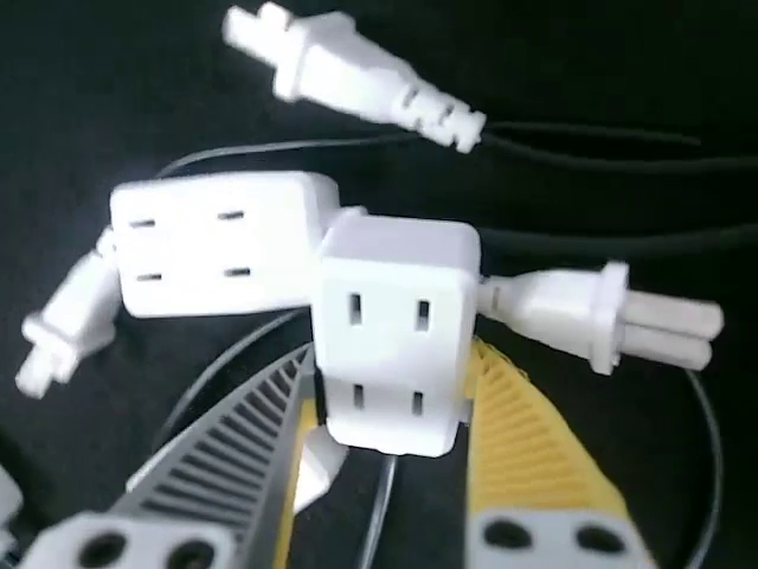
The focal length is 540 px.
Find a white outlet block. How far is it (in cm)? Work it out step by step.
Position in the image: (217, 243)
Edge pixels: (223, 173), (229, 313)
Apparent size = sqrt((229 - 223)^2 + (313 - 173)^2) = 140 px
Physical size ≈ 3.0 cm
Distance from the camera = focal length * physical size / apparent size = 540 * 3.0 / 140 = 11.6 cm
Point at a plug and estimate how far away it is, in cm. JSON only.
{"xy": [327, 65], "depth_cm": 10.6}
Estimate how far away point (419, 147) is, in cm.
11.8
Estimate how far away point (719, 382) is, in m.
0.113
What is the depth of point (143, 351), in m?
0.146
